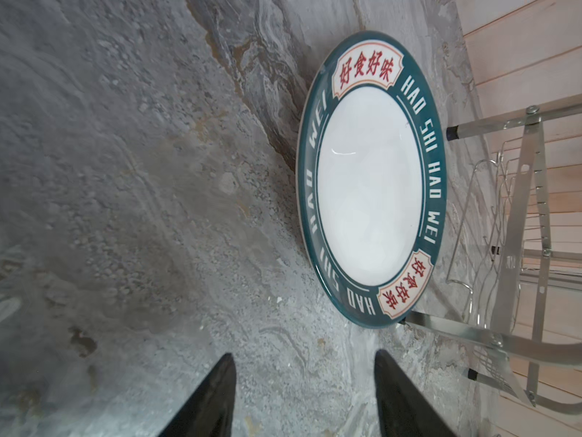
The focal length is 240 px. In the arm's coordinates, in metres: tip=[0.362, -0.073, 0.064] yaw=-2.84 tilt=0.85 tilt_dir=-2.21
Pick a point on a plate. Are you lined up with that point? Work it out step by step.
Plate: pixel (371, 152)
Where the gripper would land if it went straight down: (243, 322)
Offset right in the picture ≈ 0.112 m
Offset up in the picture ≈ 0.104 m
Picture right, in the arm's axes = (cos(yaw), sin(yaw)) = (cos(-2.84), sin(-2.84)) = (-0.955, -0.297)
Picture up, in the arm's axes = (-sin(yaw), cos(yaw)) = (0.297, -0.955)
Move = offset right × picture right + offset up × picture up = 0.112 × (-0.955, -0.297) + 0.104 × (0.297, -0.955) = (-0.076, -0.133) m
Target = tip + move = (0.362, -0.073) + (-0.076, -0.133) = (0.286, -0.206) m
Distance to move = √((-0.076)² + (-0.133)²) = 0.153 m
Lined up (within 0.02 m)? 0.153 ≥ 0.02, so no
